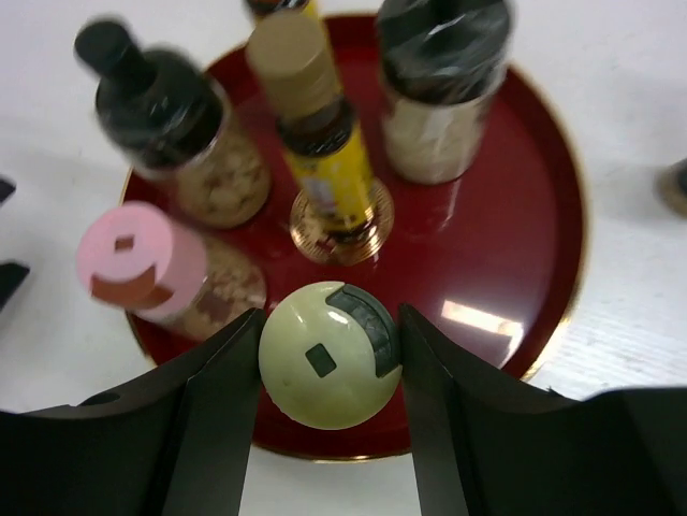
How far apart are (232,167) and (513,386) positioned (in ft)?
0.689

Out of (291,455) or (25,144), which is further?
(25,144)

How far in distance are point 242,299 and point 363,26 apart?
216 mm

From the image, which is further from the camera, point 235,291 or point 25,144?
point 25,144

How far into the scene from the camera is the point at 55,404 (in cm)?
28.5

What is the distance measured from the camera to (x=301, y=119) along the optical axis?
0.551 ft

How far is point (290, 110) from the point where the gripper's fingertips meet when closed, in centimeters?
8.0

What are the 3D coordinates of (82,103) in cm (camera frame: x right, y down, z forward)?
(-22.2, -13.3, 35.2)

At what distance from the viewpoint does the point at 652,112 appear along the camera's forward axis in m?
0.284

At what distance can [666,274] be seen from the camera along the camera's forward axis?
10.05 inches

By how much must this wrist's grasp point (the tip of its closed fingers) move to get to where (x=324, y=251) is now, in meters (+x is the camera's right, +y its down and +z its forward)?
(-0.009, -0.027, 0.136)

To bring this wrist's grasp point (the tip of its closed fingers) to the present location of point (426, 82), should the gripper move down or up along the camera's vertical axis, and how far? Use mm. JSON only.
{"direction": "up", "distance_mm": 100}

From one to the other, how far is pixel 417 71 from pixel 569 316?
15.5 centimetres

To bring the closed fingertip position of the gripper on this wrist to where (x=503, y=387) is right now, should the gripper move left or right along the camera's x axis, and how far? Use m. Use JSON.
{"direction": "right", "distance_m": 0.034}

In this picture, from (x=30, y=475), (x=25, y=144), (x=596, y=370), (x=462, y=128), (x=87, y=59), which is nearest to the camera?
(x=30, y=475)

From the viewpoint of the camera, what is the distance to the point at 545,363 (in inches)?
9.88

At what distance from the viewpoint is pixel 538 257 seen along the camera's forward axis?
264mm

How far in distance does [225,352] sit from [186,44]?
34.1 centimetres

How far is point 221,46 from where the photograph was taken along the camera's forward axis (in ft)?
1.142

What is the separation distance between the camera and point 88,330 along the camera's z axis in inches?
11.63

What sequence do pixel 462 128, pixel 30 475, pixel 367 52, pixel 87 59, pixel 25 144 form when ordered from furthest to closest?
pixel 25 144 → pixel 367 52 → pixel 462 128 → pixel 87 59 → pixel 30 475

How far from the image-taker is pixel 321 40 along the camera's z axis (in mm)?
145

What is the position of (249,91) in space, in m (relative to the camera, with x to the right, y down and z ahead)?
(-0.074, -0.132, 0.327)

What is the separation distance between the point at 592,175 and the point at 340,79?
191mm

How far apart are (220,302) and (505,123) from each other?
0.225 meters

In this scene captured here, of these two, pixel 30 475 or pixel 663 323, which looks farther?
pixel 663 323

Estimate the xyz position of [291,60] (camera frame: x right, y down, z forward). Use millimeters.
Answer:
(-18, -69, 144)
